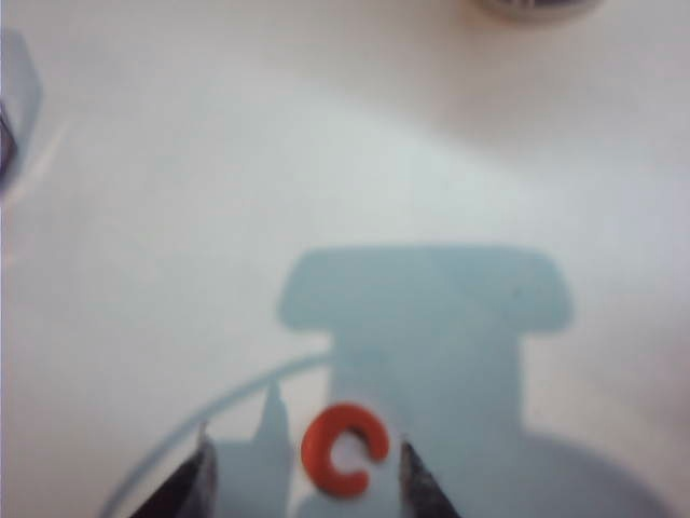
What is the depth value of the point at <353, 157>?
approximately 6.3 inches
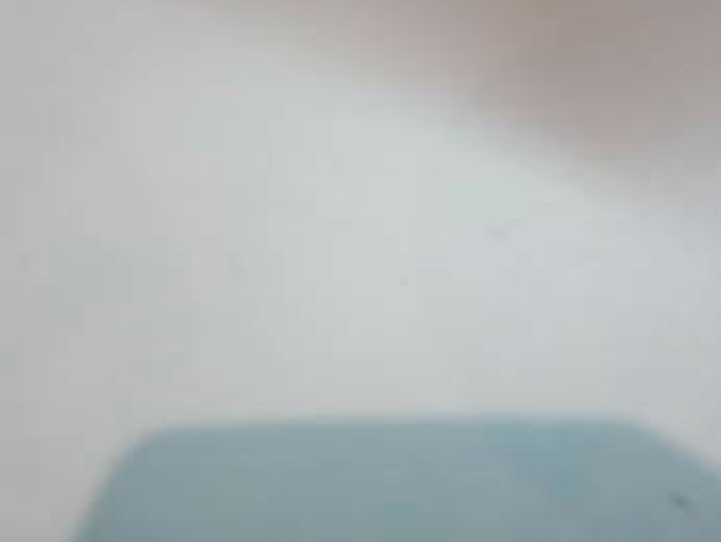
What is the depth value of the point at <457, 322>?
approximately 4.6 inches
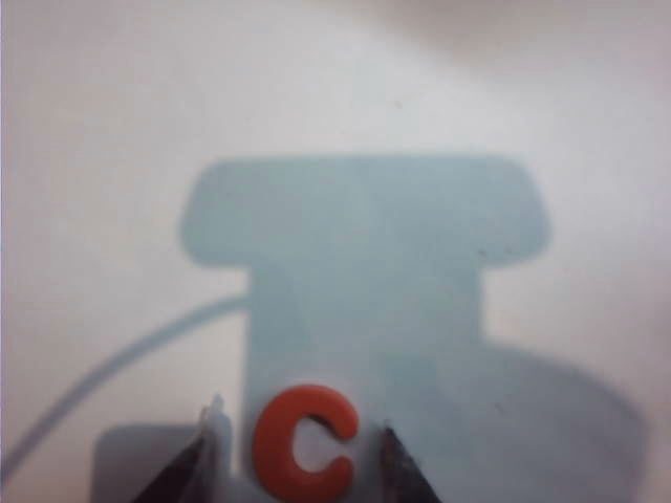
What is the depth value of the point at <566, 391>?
approximately 3.9 inches
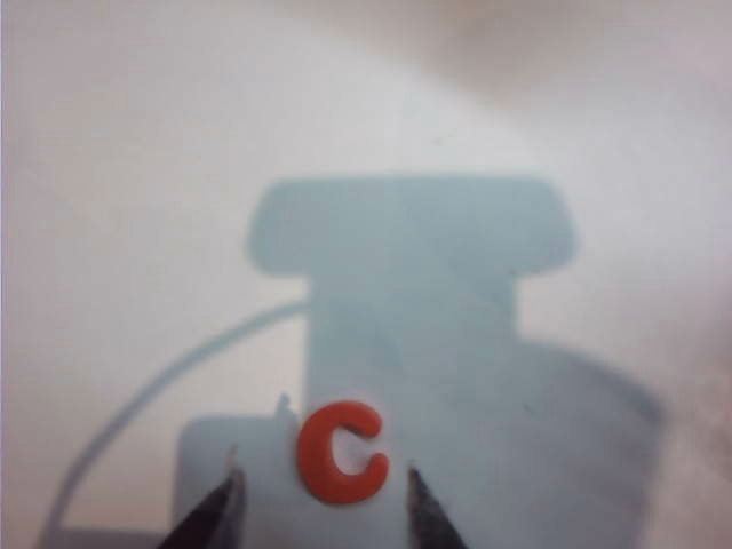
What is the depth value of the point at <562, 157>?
approximately 5.3 inches
